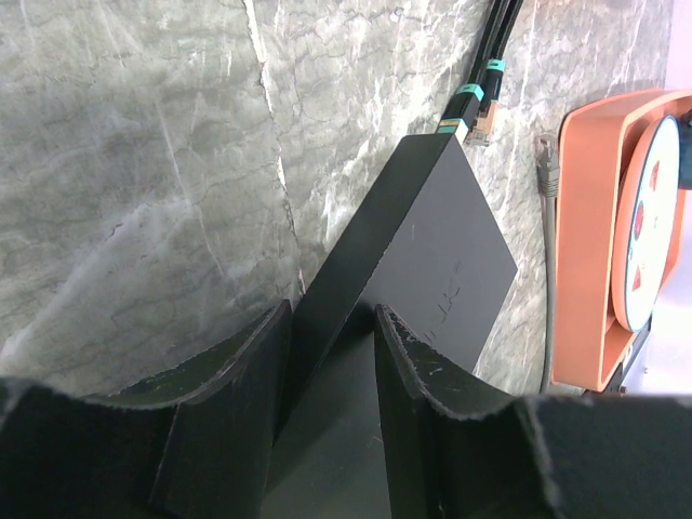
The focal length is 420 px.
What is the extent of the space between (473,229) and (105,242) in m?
0.15

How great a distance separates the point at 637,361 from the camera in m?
0.64

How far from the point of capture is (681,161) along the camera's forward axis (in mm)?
448

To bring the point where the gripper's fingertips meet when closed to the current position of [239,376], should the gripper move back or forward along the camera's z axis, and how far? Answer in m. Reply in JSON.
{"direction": "back", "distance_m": 0.062}

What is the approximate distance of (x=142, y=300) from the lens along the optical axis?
118 mm

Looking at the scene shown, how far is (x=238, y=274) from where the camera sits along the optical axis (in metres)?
0.14

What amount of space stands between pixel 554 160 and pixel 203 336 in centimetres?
27.4

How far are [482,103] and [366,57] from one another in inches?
2.95

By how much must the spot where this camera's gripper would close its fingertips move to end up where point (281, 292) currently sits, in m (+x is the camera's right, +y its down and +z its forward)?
(-0.017, -0.007, 0.003)

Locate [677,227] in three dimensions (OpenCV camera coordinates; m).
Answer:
(0.435, -0.045, 0.546)

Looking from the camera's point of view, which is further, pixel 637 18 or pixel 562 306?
pixel 637 18

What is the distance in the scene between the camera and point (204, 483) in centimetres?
6.9

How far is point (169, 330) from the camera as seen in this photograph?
125 mm

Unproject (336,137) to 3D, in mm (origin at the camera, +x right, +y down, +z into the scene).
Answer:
(-3, -47, 159)

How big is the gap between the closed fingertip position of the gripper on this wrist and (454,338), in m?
0.07

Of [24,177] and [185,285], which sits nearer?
[24,177]

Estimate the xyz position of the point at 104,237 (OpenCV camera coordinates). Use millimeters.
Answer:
(-62, -6, 109)

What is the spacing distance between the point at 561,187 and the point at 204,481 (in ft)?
1.06

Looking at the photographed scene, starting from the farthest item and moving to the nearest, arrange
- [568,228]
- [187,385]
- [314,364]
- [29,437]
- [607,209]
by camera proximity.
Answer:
[568,228], [607,209], [314,364], [187,385], [29,437]

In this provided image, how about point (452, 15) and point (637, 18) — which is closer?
point (452, 15)

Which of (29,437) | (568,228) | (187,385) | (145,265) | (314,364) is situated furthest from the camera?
(568,228)

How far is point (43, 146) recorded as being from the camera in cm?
9.7

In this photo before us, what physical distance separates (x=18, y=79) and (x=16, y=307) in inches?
2.03

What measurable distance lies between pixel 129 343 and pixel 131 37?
81 millimetres

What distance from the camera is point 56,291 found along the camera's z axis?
0.340 ft

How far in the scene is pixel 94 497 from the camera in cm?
4.4

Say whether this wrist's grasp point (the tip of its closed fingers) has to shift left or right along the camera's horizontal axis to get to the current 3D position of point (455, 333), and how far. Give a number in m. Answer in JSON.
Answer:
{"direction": "right", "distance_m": 0.057}
